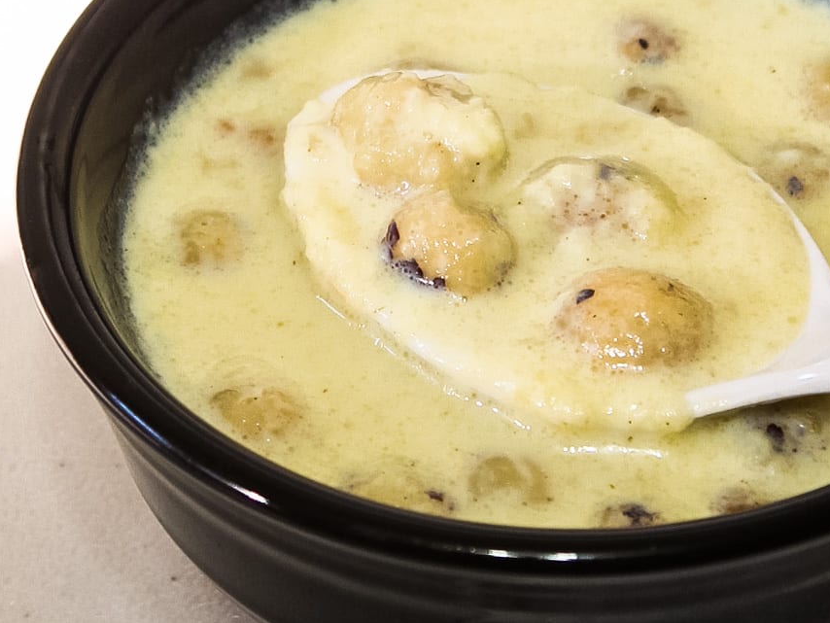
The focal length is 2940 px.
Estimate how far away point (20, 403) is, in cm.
33.3
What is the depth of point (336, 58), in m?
0.343
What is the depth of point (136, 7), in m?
0.321
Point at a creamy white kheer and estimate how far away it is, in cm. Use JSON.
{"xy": [550, 235], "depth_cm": 30.6}
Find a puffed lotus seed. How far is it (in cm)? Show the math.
Position in the image: (417, 130)
Edge pixels: (333, 121), (504, 143)
Apparent size = √((504 - 333)² + (143 - 121)²) = 172 px
True size ≈ 1.8 cm
Depth = focal length × true size / apparent size = 2940 × 1.8 / 172 = 30.8 cm
